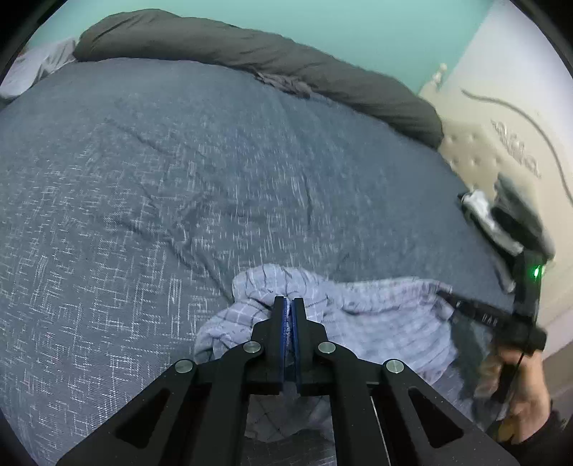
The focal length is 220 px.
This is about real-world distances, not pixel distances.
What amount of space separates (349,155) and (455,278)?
0.340 m

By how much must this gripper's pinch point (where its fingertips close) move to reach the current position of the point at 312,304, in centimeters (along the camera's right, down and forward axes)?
(1.7, 0.6, 1.5)

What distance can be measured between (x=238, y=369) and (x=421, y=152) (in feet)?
3.443

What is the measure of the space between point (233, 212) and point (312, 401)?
187 millimetres

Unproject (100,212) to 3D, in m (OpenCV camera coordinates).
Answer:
(-0.178, -0.031, 0.154)

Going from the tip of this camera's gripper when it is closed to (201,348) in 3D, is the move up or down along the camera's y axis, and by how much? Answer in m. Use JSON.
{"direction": "down", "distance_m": 0.030}

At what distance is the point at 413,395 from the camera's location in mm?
54

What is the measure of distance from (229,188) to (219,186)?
0.012 metres

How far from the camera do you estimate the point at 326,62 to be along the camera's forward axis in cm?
67.0

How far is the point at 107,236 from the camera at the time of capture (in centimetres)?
14.8

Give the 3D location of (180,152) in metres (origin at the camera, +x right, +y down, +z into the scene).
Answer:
(-0.135, -0.117, 0.240)

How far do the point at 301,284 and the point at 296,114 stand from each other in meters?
0.476

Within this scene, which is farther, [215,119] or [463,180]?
[463,180]

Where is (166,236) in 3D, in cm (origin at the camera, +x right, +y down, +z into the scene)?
(-10.8, -0.7, 17.8)

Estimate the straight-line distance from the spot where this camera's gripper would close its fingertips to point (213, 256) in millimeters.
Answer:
92

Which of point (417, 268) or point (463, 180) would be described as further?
point (463, 180)

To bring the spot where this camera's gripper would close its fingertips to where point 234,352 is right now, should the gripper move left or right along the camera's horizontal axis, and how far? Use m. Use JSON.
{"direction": "left", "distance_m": 0.020}

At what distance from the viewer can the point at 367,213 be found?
0.326 metres

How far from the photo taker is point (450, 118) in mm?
810

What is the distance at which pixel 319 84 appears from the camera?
2.212 feet

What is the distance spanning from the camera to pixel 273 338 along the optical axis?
3.48 inches

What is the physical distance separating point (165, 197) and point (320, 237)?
6.95 inches

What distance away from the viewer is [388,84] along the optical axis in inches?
29.57

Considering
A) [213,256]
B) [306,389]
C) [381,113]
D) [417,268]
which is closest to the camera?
[306,389]

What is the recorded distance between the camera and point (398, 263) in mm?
293

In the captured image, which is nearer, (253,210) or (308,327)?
(308,327)

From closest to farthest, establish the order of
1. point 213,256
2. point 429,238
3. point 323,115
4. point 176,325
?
1. point 176,325
2. point 213,256
3. point 429,238
4. point 323,115
